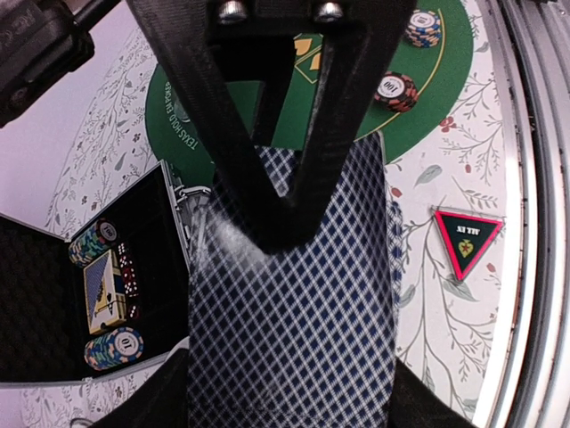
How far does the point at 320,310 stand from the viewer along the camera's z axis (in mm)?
77

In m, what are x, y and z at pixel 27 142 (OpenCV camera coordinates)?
(-0.479, -0.127, 0.420)

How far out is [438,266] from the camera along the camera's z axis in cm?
21.9

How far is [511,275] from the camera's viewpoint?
7.74 inches

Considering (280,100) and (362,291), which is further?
(280,100)

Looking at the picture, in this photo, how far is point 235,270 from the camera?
84 millimetres

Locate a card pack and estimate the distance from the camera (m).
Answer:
(108, 283), 0.310 m

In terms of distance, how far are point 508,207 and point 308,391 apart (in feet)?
0.769

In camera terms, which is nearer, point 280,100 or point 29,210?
point 280,100

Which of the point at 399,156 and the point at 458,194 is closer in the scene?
the point at 458,194

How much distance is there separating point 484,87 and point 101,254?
1.562ft

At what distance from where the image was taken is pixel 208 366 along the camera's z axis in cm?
7.6

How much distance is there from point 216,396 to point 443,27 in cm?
39.4

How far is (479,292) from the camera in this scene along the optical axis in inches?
7.84

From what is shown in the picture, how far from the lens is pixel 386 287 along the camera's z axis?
0.244 ft

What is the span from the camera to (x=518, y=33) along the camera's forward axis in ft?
0.803

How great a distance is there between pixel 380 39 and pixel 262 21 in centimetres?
2.8

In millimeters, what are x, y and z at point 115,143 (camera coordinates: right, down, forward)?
(-274, -109, 437)
